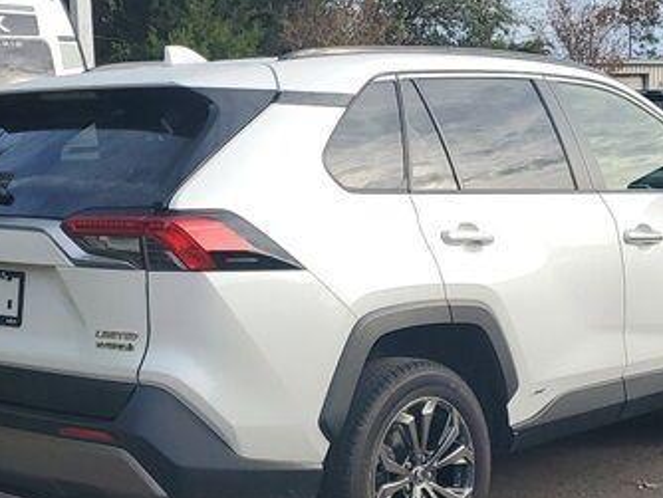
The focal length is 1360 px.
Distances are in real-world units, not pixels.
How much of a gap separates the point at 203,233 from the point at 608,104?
2.34m

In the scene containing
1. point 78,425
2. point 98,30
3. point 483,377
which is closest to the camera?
point 78,425

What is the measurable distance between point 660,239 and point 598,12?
44.3m

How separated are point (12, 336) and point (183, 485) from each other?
77cm

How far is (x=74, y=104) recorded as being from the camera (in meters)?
4.50

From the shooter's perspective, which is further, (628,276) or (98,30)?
(98,30)

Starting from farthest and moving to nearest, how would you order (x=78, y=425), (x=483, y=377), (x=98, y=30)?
1. (x=98, y=30)
2. (x=483, y=377)
3. (x=78, y=425)

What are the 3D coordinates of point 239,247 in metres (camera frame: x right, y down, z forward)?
(-0.27, -0.01, 4.00)

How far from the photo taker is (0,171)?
179 inches

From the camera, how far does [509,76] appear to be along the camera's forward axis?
526 centimetres

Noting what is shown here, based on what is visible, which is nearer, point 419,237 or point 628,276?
point 419,237

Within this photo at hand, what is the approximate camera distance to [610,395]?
523cm

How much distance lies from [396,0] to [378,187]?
1081 inches

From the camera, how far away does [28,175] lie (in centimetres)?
444

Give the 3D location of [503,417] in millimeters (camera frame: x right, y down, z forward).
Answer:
(615, 605, 4854)

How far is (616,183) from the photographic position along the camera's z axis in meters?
5.46

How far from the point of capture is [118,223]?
3992 mm

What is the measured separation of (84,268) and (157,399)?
46 centimetres

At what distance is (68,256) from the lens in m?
4.07

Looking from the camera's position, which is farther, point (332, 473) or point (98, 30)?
point (98, 30)

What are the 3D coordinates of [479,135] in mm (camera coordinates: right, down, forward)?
(538, -411, 4978)

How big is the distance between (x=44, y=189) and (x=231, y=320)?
32.5 inches

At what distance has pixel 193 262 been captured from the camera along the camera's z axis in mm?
3933
